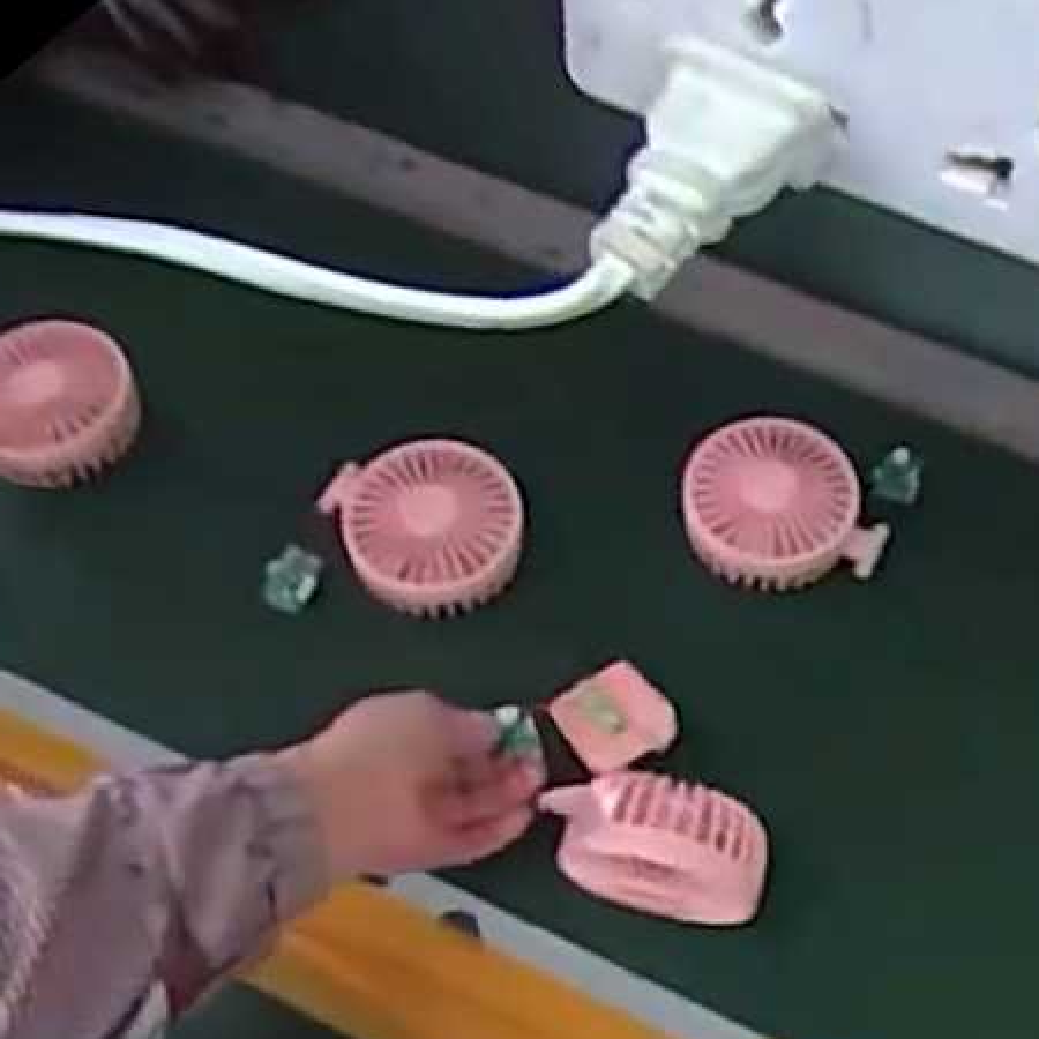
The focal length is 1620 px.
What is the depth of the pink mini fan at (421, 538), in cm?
81.7
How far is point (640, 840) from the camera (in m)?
0.691
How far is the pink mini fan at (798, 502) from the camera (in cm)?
83.8
